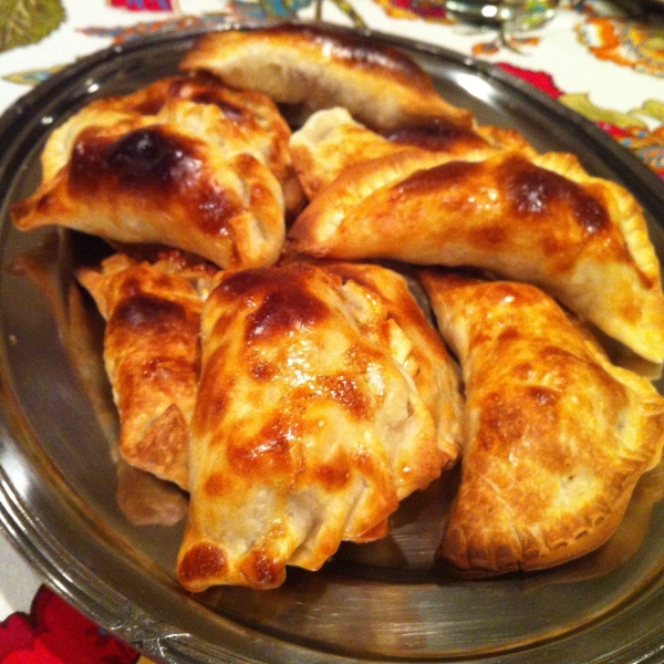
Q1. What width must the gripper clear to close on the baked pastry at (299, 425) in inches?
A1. 3.7

